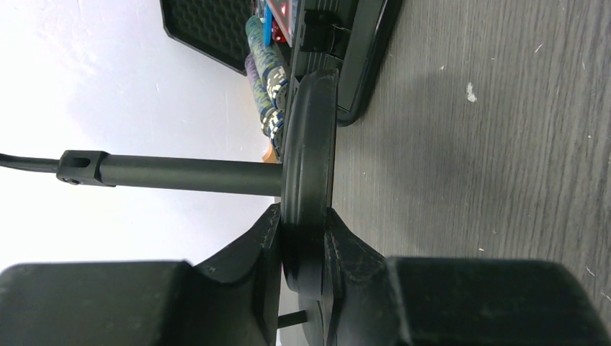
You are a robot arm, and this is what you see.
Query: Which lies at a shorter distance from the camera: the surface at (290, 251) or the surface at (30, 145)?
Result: Going with the surface at (290, 251).
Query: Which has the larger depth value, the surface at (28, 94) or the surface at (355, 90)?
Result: It's the surface at (28, 94).
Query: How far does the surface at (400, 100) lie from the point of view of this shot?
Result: Maybe 222 mm.
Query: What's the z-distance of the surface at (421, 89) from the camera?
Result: Looks like 200 mm.
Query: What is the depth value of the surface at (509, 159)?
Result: Approximately 145 mm.
